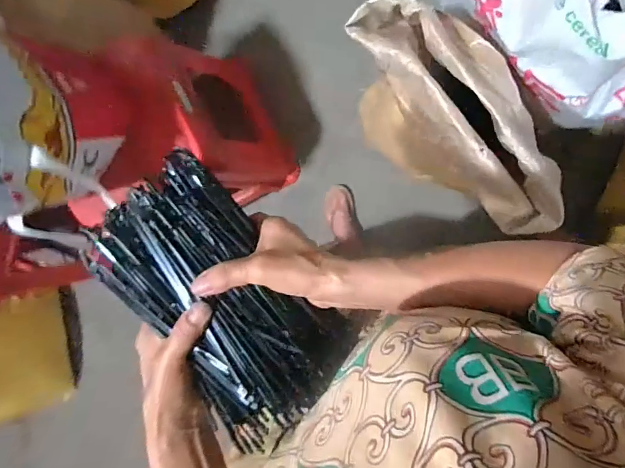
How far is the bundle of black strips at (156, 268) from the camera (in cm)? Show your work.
Opposite edges: (121, 201), (313, 406)
True span ≈ 23.0 cm
Span in pixels = √((313 − 121)² + (406 − 201)²) = 281 px
Focal length ≈ 410 px
Depth = focal length × true span ÷ span in pixels = 410 × 23.0 ÷ 281 = 33.6 cm
